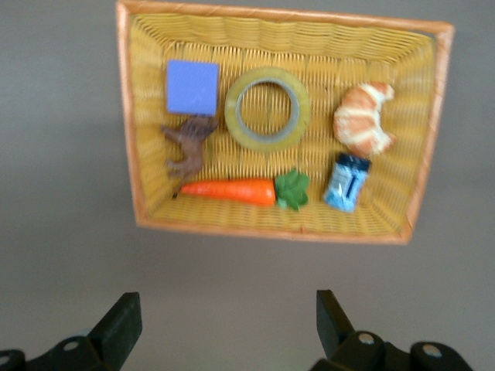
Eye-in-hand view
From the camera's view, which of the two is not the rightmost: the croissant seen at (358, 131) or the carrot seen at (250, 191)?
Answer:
The carrot.
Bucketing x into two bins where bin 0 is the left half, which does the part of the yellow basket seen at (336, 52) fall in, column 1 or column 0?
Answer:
Column 1.
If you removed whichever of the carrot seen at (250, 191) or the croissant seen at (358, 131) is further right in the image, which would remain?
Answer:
The carrot.
